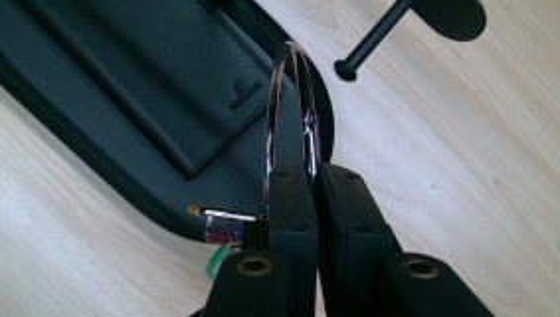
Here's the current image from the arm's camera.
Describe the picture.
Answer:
A black gripper is over a dark tray holding a black leather wallet and some small shiny items, on a light wood-grain surface.
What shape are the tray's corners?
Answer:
Rounded
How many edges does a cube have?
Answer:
Twelve
Need to know the nearer one: the surface at (495, 16) or the black wallet at (125, 46).
Answer:
The black wallet at (125, 46).
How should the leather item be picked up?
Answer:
Gently, by its edges
